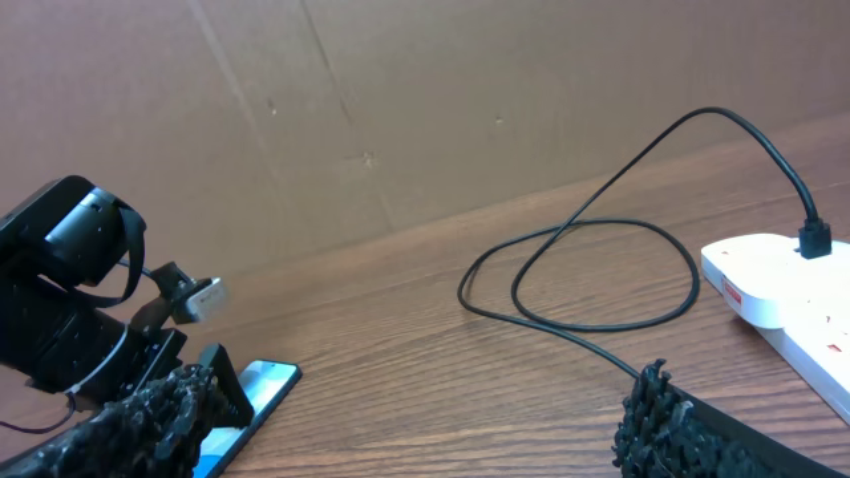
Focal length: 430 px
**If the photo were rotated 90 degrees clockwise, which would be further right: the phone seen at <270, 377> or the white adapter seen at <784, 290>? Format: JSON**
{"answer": "the white adapter"}

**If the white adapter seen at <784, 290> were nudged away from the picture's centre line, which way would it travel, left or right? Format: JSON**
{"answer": "right"}

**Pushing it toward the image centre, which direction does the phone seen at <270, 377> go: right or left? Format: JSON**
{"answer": "right"}

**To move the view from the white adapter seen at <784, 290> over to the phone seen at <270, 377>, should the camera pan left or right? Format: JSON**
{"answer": "left"}

